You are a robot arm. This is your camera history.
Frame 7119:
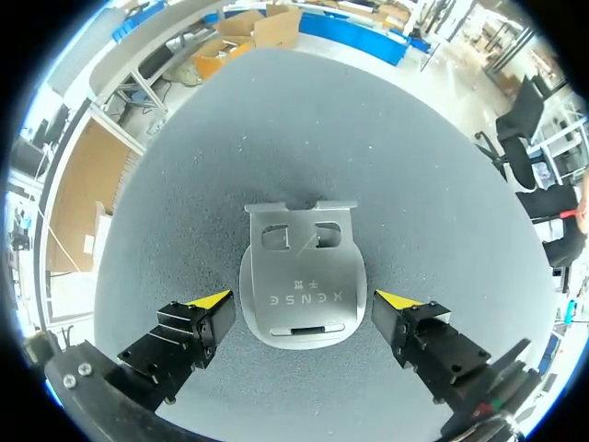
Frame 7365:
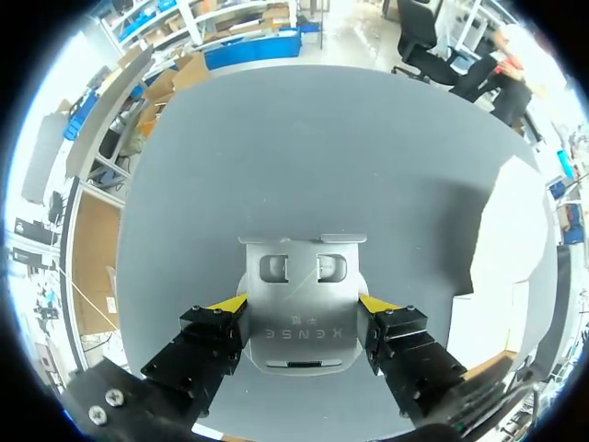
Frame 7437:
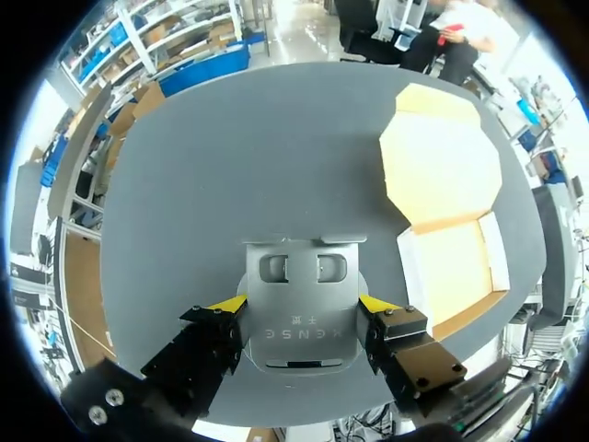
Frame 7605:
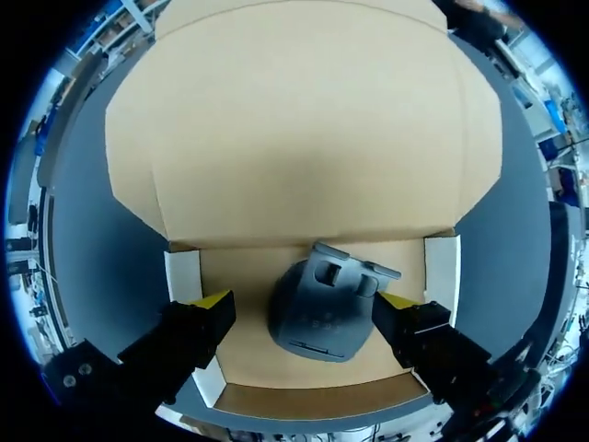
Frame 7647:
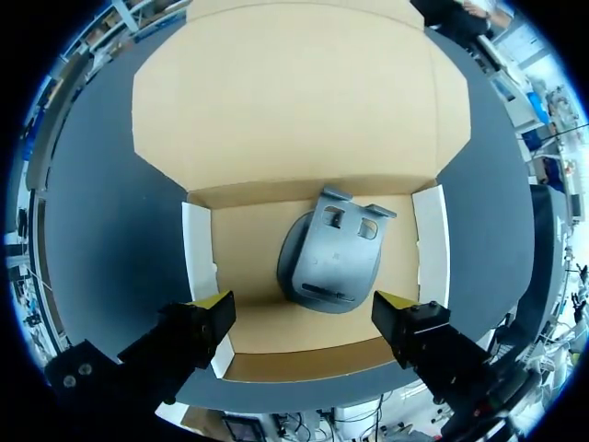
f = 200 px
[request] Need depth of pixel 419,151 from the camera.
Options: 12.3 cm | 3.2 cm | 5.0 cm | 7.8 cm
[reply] 12.3 cm
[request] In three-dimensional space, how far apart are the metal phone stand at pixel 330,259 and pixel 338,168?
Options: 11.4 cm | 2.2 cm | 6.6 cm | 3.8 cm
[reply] 6.6 cm
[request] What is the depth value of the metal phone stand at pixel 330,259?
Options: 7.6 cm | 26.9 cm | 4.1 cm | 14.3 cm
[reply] 14.3 cm
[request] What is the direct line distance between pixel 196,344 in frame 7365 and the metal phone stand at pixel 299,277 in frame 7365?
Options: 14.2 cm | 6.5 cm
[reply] 6.5 cm
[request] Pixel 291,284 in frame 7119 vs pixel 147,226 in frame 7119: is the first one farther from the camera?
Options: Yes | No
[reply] No
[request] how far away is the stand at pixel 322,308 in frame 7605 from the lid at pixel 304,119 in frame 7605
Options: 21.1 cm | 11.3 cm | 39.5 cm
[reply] 11.3 cm
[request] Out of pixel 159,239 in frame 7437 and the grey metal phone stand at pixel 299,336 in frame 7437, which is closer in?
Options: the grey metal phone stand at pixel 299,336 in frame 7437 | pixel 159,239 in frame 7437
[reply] the grey metal phone stand at pixel 299,336 in frame 7437
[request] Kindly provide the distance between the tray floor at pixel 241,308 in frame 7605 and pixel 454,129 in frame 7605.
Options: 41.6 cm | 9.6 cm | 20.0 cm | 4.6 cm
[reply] 20.0 cm
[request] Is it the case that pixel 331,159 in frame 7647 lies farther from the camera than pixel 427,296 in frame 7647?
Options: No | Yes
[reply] No
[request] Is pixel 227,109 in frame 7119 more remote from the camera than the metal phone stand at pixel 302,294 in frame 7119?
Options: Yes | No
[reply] Yes
